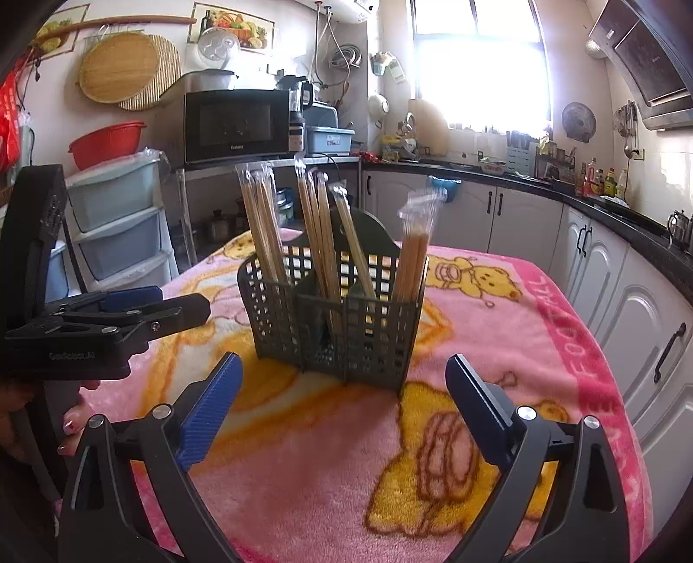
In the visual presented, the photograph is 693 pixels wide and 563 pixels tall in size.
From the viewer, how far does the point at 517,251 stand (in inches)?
49.89

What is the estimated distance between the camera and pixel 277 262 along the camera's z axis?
0.916ft

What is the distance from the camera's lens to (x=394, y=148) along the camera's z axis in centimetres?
175.7

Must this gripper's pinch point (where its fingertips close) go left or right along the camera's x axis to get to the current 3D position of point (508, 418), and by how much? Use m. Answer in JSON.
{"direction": "right", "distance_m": 0.052}

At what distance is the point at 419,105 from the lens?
164.4cm

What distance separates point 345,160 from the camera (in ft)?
4.610

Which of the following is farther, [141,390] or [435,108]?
[435,108]

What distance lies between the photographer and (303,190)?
0.804 ft

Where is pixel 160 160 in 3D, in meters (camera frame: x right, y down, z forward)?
(-0.577, -0.394, 0.622)

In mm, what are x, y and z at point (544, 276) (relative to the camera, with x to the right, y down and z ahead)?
(447, -19, 470)

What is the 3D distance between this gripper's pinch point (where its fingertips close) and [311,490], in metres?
0.127

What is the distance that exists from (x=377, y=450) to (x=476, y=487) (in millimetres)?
93

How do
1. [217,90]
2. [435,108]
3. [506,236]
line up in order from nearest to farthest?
[217,90] < [506,236] < [435,108]

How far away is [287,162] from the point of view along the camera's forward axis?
40.20 inches

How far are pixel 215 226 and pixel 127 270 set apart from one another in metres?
0.498

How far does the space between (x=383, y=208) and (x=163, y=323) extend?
5.352ft

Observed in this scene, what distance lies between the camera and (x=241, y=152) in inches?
30.88

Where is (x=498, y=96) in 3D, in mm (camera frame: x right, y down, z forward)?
(1175, -1435, 1378)

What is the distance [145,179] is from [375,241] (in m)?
0.755

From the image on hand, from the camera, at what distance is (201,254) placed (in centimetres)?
96.6

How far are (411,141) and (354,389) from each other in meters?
1.819

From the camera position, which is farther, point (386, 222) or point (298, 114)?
point (386, 222)

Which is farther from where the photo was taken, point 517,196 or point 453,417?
point 517,196

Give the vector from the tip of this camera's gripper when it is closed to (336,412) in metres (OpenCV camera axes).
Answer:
(-0.008, 0.083, 0.100)

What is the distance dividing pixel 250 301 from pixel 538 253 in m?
1.523

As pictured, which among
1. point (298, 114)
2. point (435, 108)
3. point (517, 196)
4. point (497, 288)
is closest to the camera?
point (497, 288)

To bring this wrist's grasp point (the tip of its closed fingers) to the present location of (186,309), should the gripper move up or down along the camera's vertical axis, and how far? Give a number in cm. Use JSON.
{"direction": "up", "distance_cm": 2.3}
